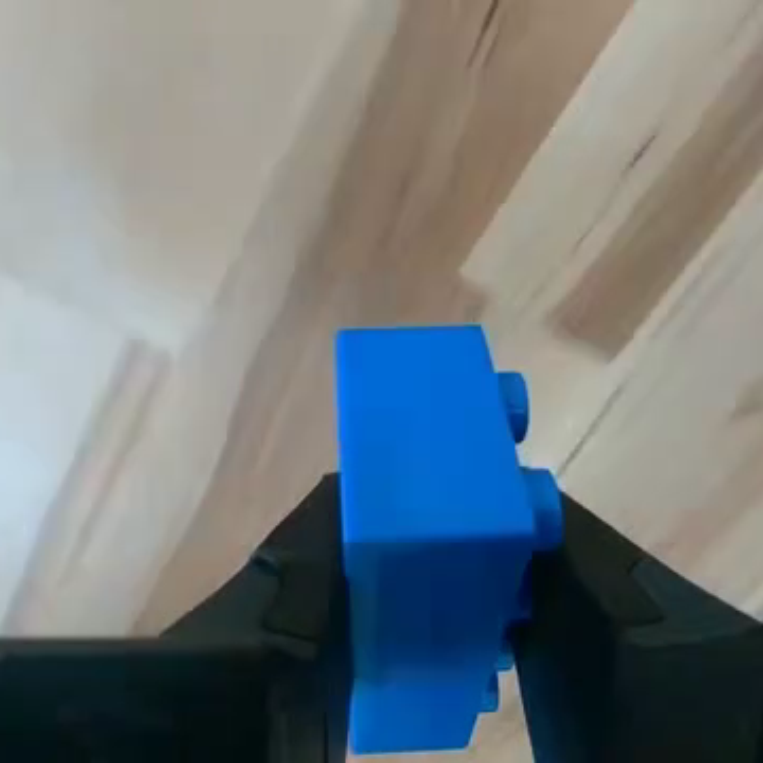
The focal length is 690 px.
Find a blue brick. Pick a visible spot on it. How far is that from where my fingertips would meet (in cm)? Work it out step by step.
Where the fingertips would meet: pixel (431, 508), depth ≈ 11.0 cm
Blue brick: pixel (424, 509), depth ≈ 7.4 cm
Ahead = object depth - fingertip depth = 7.4 - 11.0 = -3.6 cm
Right of the fingertips ≈ -0.4 cm
Down from the fingertips ≈ -0.6 cm
Distance = sqrt(ahead^2 + right^2 + down^2) = sqrt((-3.6)^2 + (-0.4)^2 + (-0.6)^2) = 3.7 cm
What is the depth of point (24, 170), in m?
0.138
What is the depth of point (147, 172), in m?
0.140
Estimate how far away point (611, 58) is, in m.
0.135
